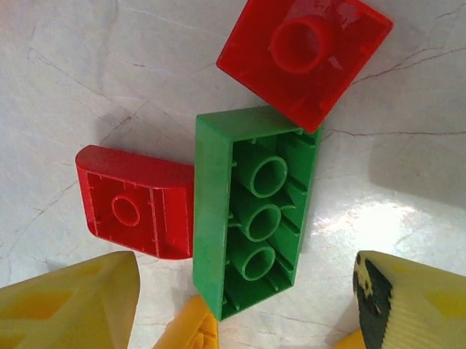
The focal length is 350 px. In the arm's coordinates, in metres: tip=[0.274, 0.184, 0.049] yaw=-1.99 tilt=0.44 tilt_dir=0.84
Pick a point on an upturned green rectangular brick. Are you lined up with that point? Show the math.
Upturned green rectangular brick: at (253, 208)
Where the gripper would land: (268, 233)
Offset right in the image ≈ -0.003 m
Offset up in the image ≈ 0.011 m
Image right, in the arm's axes = (cos(yaw), sin(yaw)) = (cos(-1.99), sin(-1.99)) = (-0.407, -0.913)
Image up, in the arm's axes = (-sin(yaw), cos(yaw)) = (0.913, -0.407)
Move = offset right × image right + offset up × image up = -0.003 × (-0.407, -0.913) + 0.011 × (0.913, -0.407) = (0.011, -0.002) m
Goal = tip + move = (0.274, 0.184) + (0.011, -0.002) = (0.285, 0.182) m
Length of the move = √(0.011² + (-0.002)²) = 0.011 m
Lined up (within 0.02 m)? 0.011 < 0.02, so yes
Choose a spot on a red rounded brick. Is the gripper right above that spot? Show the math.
Red rounded brick: at (133, 203)
Where the gripper would land: (268, 233)
Offset right in the image ≈ -0.052 m
Offset up in the image ≈ 0.001 m
Image right, in the arm's axes = (cos(yaw), sin(yaw)) = (cos(-1.99), sin(-1.99)) = (-0.407, -0.913)
Image up, in the arm's axes = (-sin(yaw), cos(yaw)) = (0.913, -0.407)
Move = offset right × image right + offset up × image up = -0.052 × (-0.407, -0.913) + 0.001 × (0.913, -0.407) = (0.022, 0.047) m
Goal = tip + move = (0.274, 0.184) + (0.022, 0.047) = (0.296, 0.231) m
Length of the move = √(0.022² + 0.047²) = 0.052 m
Lined up (within 0.02 m)? 0.052 ≥ 0.02, so no
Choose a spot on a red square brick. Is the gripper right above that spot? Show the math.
Red square brick: at (304, 40)
Where the gripper would land: (268, 233)
Offset right in the image ≈ 0.009 m
Offset up in the image ≈ 0.059 m
Image right, in the arm's axes = (cos(yaw), sin(yaw)) = (cos(-1.99), sin(-1.99)) = (-0.407, -0.913)
Image up, in the arm's axes = (-sin(yaw), cos(yaw)) = (0.913, -0.407)
Move = offset right × image right + offset up × image up = 0.009 × (-0.407, -0.913) + 0.059 × (0.913, -0.407) = (0.050, -0.032) m
Goal = tip + move = (0.274, 0.184) + (0.050, -0.032) = (0.324, 0.152) m
Length of the move = √(0.050² + (-0.032)²) = 0.059 m
Lined up (within 0.02 m)? 0.059 ≥ 0.02, so no
